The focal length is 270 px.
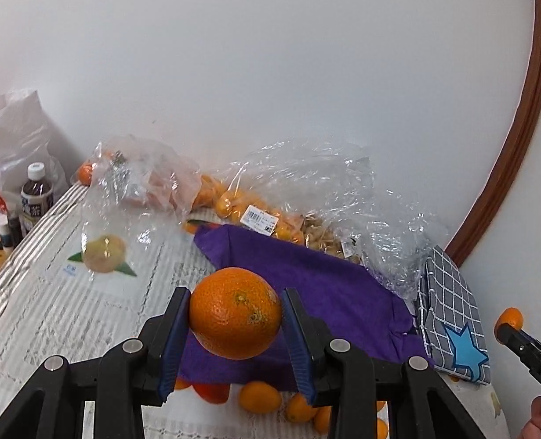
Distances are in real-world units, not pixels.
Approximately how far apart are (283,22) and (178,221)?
39.7 cm

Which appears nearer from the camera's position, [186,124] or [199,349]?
[199,349]

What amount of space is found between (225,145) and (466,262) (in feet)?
2.549

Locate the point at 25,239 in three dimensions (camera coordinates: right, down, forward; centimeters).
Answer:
(-30.4, 2.4, 23.4)

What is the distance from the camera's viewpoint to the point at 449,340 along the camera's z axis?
1.321ft

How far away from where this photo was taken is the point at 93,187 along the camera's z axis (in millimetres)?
284

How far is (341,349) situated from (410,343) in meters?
0.383

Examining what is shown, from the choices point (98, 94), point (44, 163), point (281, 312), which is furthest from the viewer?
point (98, 94)

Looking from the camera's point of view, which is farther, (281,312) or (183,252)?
(183,252)

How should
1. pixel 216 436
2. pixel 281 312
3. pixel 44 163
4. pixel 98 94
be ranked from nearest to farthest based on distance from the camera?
pixel 281 312 < pixel 216 436 < pixel 44 163 < pixel 98 94

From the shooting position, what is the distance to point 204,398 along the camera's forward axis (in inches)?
8.01

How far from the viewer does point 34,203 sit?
0.299m

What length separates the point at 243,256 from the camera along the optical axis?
0.386 m

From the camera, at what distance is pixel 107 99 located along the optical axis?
0.418 metres

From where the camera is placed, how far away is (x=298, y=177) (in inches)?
19.85

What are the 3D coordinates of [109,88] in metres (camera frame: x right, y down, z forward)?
(-0.299, -0.258, 0.406)

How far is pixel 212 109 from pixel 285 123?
140 mm

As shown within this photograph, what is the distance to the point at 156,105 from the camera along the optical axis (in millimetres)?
443

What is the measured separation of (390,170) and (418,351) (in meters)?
0.394

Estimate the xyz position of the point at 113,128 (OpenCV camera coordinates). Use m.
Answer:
(-0.305, -0.185, 0.449)

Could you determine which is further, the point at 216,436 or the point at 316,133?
the point at 316,133

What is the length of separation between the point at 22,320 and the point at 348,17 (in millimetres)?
663

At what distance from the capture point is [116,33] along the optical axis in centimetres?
35.1
